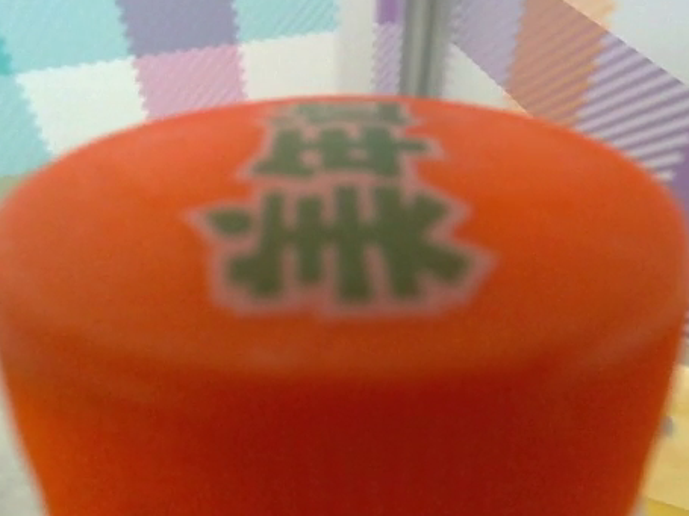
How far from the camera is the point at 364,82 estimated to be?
588 millimetres

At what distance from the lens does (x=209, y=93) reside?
54.1 cm

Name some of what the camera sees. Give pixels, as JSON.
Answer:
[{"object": "orange-capped bottle", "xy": [336, 374]}]

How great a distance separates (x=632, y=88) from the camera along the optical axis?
350 mm

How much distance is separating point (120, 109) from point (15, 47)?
0.087m

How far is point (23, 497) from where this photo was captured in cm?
49.1

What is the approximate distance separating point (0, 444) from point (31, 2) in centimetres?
36.5

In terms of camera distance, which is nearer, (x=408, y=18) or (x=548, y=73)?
(x=548, y=73)

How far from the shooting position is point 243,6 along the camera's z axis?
1.639 feet

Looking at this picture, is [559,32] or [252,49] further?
[252,49]

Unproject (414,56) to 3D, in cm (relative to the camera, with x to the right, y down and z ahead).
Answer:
(6.4, -18.5, 55.2)

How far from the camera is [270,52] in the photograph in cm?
53.3

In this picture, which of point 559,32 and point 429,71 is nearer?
point 559,32

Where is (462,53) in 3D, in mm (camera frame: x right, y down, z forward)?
(104, -179, 525)

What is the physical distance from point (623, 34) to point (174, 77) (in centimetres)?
35.5

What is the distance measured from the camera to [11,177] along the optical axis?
1.739 ft

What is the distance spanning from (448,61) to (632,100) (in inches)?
8.93

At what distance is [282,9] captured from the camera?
0.512 meters
